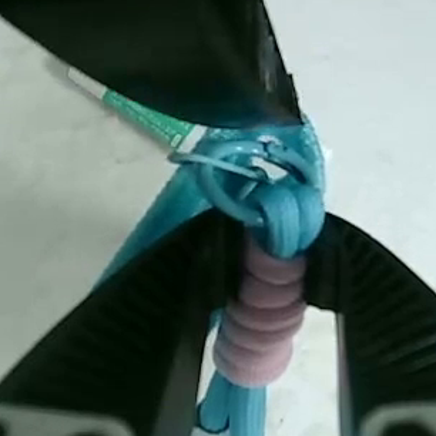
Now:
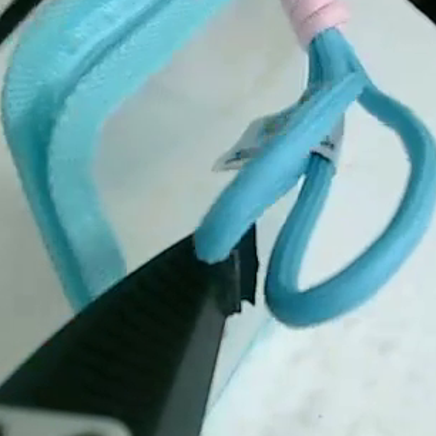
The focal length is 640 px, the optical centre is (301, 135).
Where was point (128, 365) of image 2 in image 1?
on the gripper
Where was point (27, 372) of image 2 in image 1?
on the gripper
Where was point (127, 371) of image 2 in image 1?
on the gripper
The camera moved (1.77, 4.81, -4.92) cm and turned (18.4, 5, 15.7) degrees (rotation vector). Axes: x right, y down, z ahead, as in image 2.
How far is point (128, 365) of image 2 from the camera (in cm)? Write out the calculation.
In image 1: it moves with the camera, so can't triangulate
Depth ≈ 9.1 cm
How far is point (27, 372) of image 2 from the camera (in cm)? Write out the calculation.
In image 1: it moves with the camera, so can't triangulate
Depth ≈ 8.7 cm
